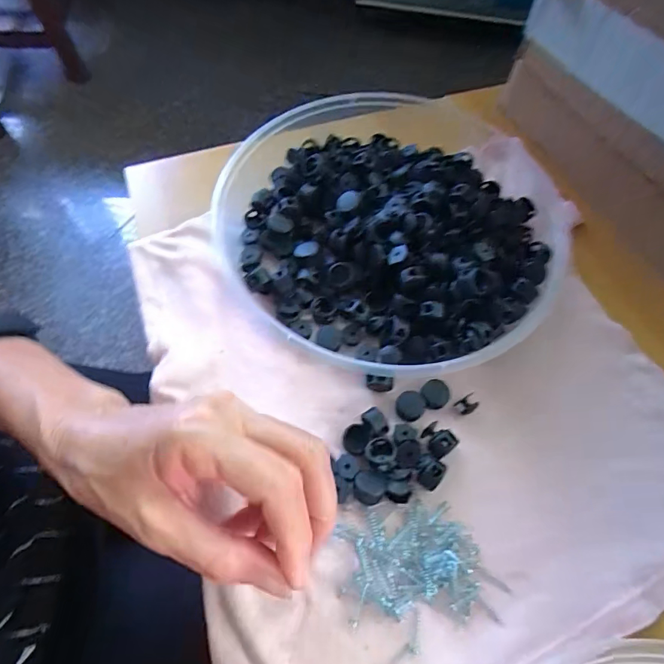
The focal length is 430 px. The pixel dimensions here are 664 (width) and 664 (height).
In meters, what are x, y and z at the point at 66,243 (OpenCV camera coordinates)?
(-0.582, -0.195, 0.949)

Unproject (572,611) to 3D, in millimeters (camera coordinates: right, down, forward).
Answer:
(121, 140, 217)

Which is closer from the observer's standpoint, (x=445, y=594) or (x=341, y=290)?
(x=445, y=594)

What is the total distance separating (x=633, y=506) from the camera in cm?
24.5

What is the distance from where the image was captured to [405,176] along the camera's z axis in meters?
0.316

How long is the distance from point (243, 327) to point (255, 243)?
63mm

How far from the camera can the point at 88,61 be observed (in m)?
1.162

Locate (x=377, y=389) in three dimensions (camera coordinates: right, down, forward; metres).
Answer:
(0.028, 0.036, 0.268)

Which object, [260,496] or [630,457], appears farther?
[630,457]

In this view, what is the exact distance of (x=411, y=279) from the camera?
0.269 meters

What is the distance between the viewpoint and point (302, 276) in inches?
11.53

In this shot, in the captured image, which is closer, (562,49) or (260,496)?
(260,496)

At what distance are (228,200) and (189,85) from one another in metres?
0.992

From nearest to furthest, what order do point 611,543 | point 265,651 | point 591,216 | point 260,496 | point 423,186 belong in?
1. point 260,496
2. point 265,651
3. point 611,543
4. point 423,186
5. point 591,216

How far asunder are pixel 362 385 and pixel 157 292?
0.154m

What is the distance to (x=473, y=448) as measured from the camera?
0.841 ft

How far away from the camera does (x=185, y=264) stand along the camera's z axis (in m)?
0.302

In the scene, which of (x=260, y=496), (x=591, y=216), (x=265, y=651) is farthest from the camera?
(x=591, y=216)

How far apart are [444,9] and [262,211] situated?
1.207 m

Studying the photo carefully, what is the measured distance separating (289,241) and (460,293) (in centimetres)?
12.5

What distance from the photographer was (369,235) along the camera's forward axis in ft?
0.944

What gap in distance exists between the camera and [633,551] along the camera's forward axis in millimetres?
233

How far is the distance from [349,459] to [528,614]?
116 mm
